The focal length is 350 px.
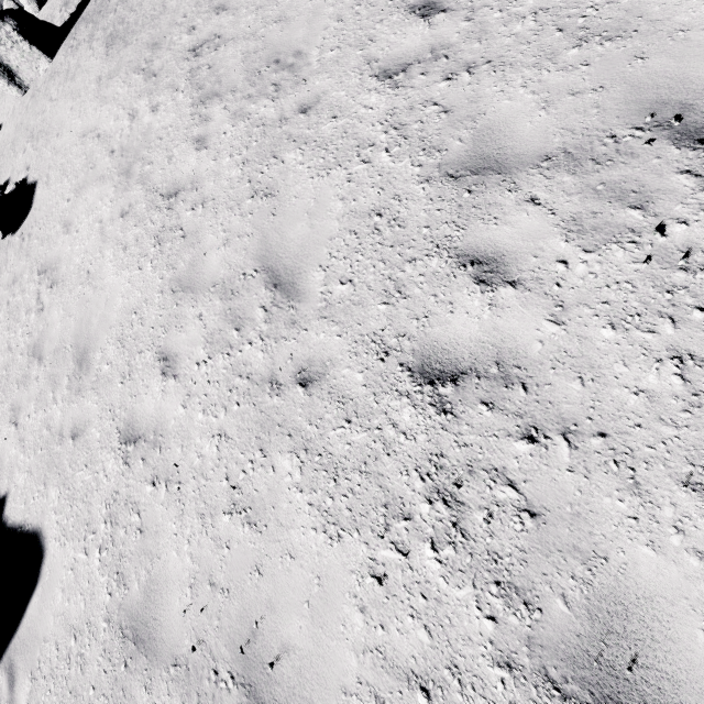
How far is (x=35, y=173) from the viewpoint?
34.0ft

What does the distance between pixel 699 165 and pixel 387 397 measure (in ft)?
10.2

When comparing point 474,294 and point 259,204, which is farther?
point 259,204

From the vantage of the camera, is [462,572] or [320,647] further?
[320,647]

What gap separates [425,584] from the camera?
263cm

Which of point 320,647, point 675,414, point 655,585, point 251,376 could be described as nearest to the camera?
point 655,585

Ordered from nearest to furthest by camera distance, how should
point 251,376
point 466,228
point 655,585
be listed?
point 655,585, point 466,228, point 251,376

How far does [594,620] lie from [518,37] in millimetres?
5504

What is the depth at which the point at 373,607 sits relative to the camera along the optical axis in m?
2.73

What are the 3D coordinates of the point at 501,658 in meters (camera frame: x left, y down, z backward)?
(-0.98, 2.01, -2.31)

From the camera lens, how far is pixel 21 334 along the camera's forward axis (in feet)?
24.2

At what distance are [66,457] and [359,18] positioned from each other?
26.2 feet

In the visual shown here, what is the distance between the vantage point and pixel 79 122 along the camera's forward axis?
32.2ft

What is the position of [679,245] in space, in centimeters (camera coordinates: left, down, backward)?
(-247, -80, -266)

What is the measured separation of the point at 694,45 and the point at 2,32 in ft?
69.0

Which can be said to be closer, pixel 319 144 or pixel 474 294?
pixel 474 294

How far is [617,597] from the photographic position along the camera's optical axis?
2.17 metres

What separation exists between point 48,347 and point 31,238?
4.24 meters

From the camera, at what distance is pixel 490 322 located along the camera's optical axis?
9.96ft

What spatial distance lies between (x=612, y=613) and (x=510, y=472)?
939 millimetres

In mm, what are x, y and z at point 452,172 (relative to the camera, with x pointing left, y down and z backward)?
(-1060, -1894, -3707)

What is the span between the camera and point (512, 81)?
3789 millimetres

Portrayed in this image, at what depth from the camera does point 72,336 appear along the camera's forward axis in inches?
249
